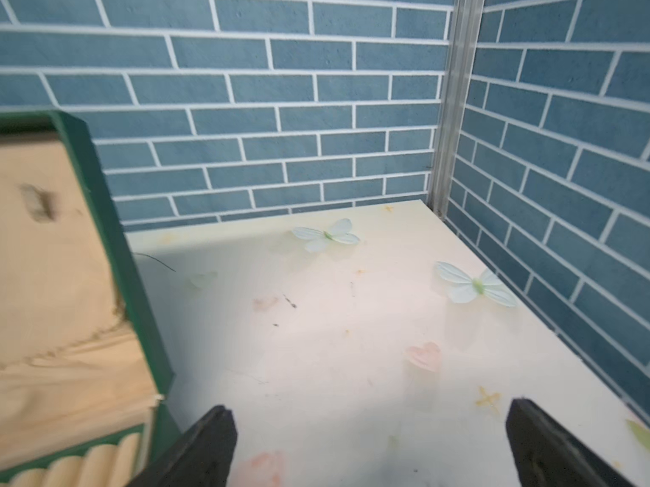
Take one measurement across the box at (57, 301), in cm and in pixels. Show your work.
Physical span ≈ 18.5 cm
Opposite edges: (48, 112), (65, 456)
Span in pixels = √((65 − 48)² + (456 − 112)²) = 344 px
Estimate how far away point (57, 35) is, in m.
0.354
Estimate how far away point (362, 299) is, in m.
0.363
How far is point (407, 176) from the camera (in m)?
0.557
